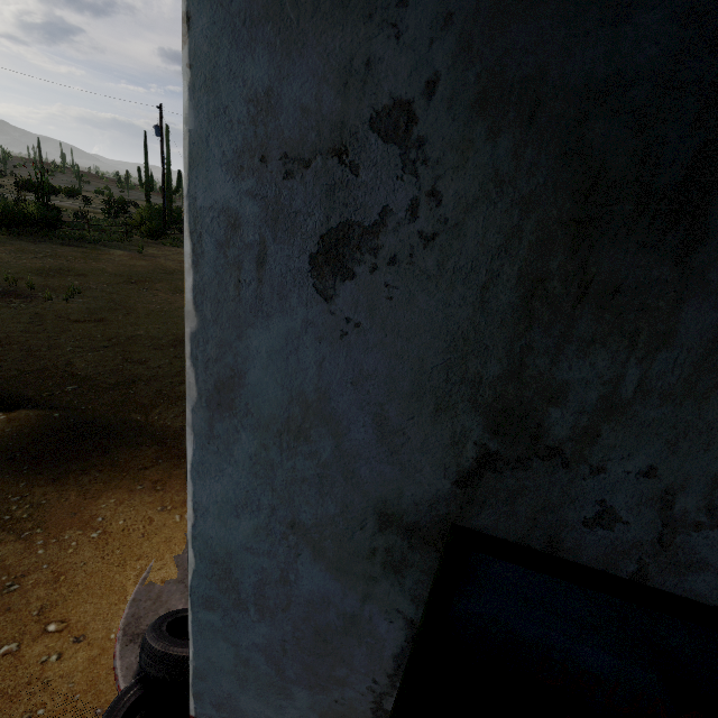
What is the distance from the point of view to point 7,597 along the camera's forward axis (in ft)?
9.93

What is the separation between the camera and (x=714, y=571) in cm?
97

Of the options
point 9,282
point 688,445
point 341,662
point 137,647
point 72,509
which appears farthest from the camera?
point 9,282

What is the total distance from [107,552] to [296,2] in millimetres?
4482

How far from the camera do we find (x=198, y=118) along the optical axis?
962 mm

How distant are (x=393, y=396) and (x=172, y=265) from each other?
65.8 ft

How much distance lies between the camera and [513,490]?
3.45 ft

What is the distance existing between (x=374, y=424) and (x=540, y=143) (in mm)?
825

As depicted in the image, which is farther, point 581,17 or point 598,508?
point 598,508

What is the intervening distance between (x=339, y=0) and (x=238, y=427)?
1194 mm

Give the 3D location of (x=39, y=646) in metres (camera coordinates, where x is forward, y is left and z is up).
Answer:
(2.75, 2.44, -2.20)

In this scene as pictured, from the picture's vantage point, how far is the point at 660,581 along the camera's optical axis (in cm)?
102

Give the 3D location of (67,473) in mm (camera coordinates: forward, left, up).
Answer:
(4359, 3535, -1396)

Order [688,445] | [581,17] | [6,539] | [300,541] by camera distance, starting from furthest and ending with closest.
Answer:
[6,539], [300,541], [688,445], [581,17]

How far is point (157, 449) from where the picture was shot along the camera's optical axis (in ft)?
16.3

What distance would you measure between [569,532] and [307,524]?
0.84 meters

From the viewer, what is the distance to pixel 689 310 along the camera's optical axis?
81cm

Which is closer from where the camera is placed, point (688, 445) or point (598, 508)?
point (688, 445)

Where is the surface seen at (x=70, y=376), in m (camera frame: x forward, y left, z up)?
(6.45, 5.19, -0.31)

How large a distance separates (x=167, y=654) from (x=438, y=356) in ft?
9.43

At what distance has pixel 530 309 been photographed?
0.89 metres

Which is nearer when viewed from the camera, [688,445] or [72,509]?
[688,445]

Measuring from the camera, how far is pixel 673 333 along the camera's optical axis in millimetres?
829
